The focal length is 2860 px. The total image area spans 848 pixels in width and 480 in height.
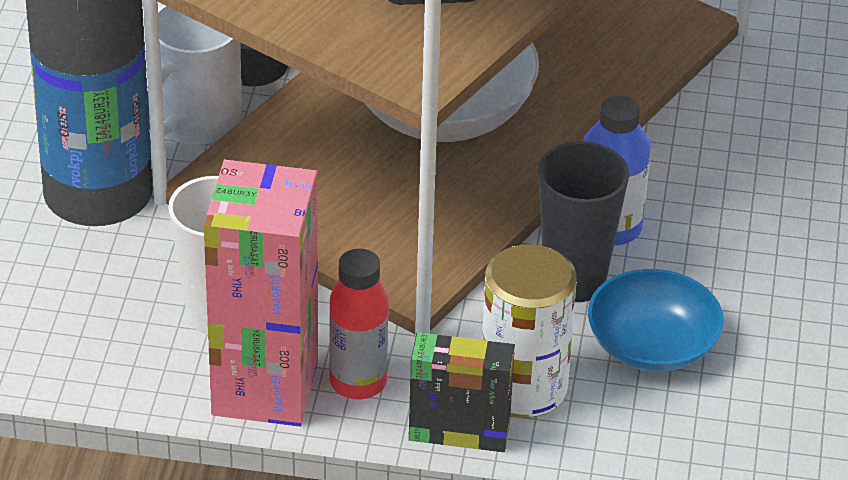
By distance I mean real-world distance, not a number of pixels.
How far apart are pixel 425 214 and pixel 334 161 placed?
237 mm

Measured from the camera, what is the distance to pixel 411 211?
2.270m

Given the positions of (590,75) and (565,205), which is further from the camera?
(590,75)

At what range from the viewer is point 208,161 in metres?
2.308

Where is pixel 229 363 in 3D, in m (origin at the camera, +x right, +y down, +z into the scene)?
(-0.141, 0.090, 2.079)

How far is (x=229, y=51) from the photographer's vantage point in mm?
2295

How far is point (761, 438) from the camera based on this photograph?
2.117 meters

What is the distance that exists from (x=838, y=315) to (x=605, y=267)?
0.185 meters

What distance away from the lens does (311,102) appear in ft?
7.759

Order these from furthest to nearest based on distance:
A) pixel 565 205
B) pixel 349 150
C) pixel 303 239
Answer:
pixel 349 150
pixel 565 205
pixel 303 239

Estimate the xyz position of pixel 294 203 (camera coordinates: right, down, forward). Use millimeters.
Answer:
(-91, -26, 2007)

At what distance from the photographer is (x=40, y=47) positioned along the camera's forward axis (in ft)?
7.093

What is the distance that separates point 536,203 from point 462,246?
3.10 inches

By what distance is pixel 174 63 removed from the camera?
2289 mm

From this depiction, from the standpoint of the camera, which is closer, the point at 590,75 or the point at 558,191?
the point at 558,191

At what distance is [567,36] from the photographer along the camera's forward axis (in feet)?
7.993

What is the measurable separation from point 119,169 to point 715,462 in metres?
0.521
